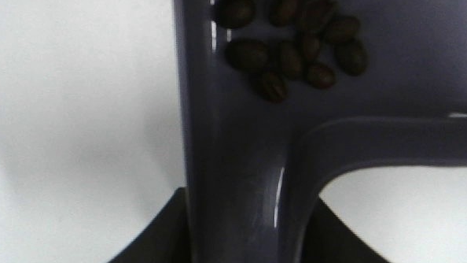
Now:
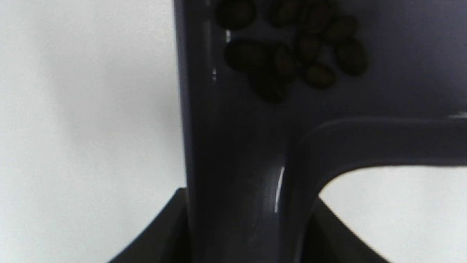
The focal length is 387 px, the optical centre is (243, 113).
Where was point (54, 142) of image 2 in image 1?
[7, 190]
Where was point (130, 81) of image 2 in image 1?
[100, 115]
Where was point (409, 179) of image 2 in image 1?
[462, 234]
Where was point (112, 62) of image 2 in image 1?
[76, 91]
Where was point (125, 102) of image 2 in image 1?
[95, 141]
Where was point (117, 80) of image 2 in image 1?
[83, 114]
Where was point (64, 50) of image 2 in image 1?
[10, 76]
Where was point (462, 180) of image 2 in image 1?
out of view
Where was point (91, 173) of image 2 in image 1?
[56, 226]
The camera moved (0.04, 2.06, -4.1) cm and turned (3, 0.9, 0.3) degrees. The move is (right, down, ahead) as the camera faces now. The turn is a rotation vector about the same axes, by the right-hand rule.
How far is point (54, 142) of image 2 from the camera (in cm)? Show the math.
In image 1: (7, 190)
Lens distortion: small
With the camera's turn undone = (7, 190) rotated by (-3, -0.9, -0.3) degrees = (-4, 213)
Shift in y = 213 - 142 = 71 px
Pixels from centre = 213 - 113 = 100 px
Depth = (focal length · move down - pixels from centre · move ahead) / shift = (387 · 2.06 - 100 · (-4.1)) / 71 = (797.22 - (-410)) / 71 = 1207.22 / 71 = 17.0 cm
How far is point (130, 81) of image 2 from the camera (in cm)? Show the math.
In image 1: (100, 115)
Lens distortion: small
With the camera's turn undone = (100, 115) rotated by (-3, -0.9, -0.3) degrees = (93, 136)
Shift in y = 136 - 81 = 55 px
Pixels from centre = 136 - 113 = 23 px
Depth = (focal length · move down - pixels from centre · move ahead) / shift = (387 · 2.06 - 23 · (-4.1)) / 55 = (797.22 - (-94.3)) / 55 = 891.52 / 55 = 16.2 cm
